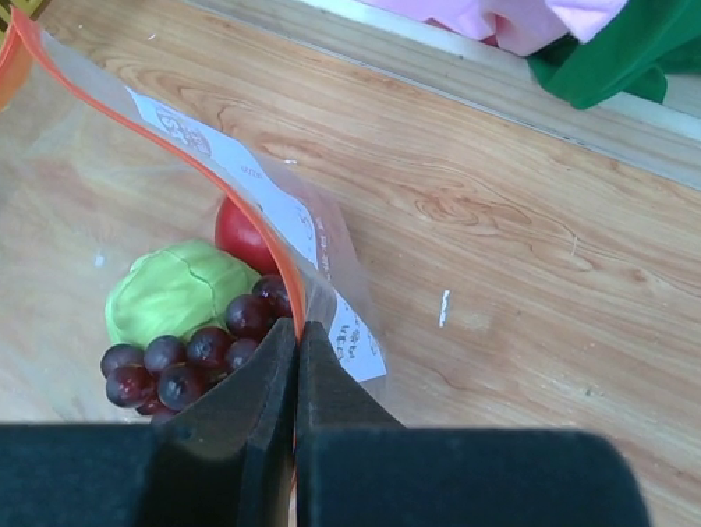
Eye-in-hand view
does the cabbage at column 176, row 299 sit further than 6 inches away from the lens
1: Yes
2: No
1
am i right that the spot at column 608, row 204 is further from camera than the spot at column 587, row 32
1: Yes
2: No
1
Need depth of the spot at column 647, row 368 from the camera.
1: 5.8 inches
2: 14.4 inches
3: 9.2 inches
2
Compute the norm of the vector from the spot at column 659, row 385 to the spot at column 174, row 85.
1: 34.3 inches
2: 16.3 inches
2
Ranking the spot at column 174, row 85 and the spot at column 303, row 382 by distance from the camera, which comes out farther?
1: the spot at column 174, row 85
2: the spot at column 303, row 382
1
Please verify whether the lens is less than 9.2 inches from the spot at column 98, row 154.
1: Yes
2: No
2
